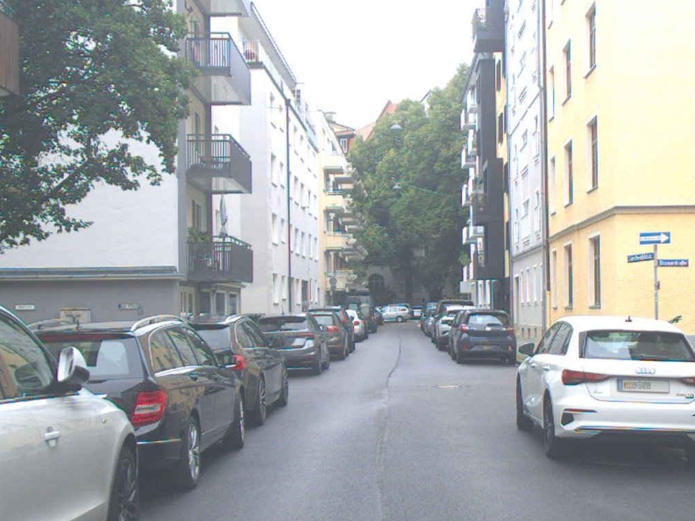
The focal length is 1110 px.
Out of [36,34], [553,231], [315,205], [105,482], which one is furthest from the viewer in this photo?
[315,205]

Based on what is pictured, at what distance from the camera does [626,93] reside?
2936 cm

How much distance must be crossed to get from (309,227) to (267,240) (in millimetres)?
18203

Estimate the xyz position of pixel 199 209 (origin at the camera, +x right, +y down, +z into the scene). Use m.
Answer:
(-4.77, -1.56, 36.37)

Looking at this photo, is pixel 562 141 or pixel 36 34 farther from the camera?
pixel 562 141

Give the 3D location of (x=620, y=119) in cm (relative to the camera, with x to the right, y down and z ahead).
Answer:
(729, -360, 2934)

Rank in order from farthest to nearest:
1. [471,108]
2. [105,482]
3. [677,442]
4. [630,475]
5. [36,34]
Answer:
1. [471,108]
2. [36,34]
3. [677,442]
4. [630,475]
5. [105,482]

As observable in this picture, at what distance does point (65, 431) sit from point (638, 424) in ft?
22.2

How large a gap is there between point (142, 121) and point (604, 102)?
1561 cm

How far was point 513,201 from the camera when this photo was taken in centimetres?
5447

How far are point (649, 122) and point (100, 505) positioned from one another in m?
25.6

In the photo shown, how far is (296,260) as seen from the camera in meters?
64.3

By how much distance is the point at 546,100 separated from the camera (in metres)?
42.3

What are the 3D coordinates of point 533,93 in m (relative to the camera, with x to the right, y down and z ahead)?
(7.66, -6.56, 45.58)

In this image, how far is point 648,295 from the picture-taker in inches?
1147

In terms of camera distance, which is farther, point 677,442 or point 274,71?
point 274,71

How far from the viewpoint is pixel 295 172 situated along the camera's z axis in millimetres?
64759

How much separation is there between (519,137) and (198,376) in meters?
43.5

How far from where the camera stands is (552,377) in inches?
458

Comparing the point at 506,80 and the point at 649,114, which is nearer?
the point at 649,114

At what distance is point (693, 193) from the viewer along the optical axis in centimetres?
2916

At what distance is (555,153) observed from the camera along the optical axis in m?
40.1

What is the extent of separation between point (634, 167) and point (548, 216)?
12701 millimetres
